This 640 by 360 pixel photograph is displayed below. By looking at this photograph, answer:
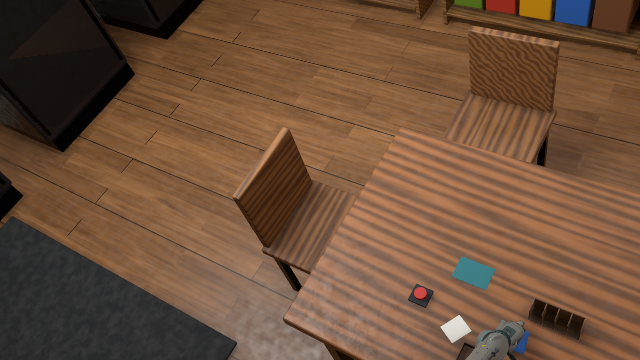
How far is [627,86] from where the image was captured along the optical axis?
333.3 centimetres

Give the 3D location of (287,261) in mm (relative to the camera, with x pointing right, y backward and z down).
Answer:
(-147, -2655, 369)

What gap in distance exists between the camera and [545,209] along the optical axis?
7.182 feet

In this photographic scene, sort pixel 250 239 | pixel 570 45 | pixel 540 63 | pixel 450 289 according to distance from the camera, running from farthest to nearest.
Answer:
pixel 570 45
pixel 250 239
pixel 540 63
pixel 450 289

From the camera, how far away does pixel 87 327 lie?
10.577 ft

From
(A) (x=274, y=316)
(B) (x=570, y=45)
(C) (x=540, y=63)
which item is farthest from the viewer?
(B) (x=570, y=45)

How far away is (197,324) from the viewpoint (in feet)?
10.080

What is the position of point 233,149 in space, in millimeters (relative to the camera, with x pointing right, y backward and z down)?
(-557, -3779, -196)

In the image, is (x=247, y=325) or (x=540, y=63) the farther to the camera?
(x=247, y=325)

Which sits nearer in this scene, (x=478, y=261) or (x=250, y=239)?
(x=478, y=261)

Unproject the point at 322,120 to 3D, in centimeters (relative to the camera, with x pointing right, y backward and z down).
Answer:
(1.6, -374.1, -37.9)

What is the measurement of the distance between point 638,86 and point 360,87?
5.319 ft

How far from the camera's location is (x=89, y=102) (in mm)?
4210

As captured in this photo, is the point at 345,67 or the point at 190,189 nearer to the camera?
the point at 190,189

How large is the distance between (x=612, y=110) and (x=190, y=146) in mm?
2567

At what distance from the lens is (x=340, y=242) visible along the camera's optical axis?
231.7 centimetres

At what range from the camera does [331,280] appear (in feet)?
7.313

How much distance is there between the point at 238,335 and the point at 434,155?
54.54 inches

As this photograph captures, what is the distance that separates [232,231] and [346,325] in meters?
1.442

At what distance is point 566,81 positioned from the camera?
11.344 feet

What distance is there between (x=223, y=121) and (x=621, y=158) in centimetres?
241.3

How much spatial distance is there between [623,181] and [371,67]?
1696 mm

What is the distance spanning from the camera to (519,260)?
2.097 m
